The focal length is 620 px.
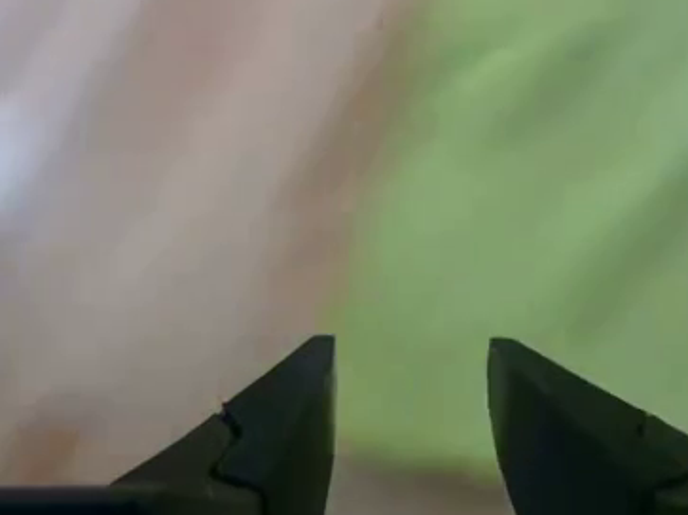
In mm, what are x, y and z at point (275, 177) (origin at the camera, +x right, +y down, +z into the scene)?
(-23, -28, 210)

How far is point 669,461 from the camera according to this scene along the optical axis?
0.062 m

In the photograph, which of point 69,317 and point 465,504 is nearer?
point 465,504

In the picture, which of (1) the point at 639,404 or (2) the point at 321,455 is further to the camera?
(1) the point at 639,404

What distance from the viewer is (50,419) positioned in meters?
0.197

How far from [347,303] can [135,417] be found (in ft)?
0.246

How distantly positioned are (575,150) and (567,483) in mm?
144

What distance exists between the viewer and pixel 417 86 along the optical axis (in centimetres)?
21.2

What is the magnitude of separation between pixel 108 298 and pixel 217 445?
15.5 centimetres

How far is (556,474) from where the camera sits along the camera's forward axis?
7.7 centimetres

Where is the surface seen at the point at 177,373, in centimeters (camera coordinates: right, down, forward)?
(-5.2, 3.7, 19.5)

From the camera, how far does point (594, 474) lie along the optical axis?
68mm

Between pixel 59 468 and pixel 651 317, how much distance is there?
18.5 cm

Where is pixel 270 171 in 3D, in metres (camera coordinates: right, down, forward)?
(-0.025, -0.030, 0.212)

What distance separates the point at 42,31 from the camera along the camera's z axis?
249 mm

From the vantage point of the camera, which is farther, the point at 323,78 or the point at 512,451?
the point at 323,78

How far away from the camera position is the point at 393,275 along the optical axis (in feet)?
0.633

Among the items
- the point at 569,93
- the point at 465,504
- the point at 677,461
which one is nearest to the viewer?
the point at 677,461

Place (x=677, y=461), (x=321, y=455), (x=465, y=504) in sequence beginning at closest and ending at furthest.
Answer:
1. (x=677, y=461)
2. (x=321, y=455)
3. (x=465, y=504)

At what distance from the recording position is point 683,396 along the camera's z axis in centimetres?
16.8

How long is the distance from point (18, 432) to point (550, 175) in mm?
189

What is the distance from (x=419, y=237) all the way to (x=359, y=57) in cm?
7.3

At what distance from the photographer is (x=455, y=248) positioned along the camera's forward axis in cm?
19.2
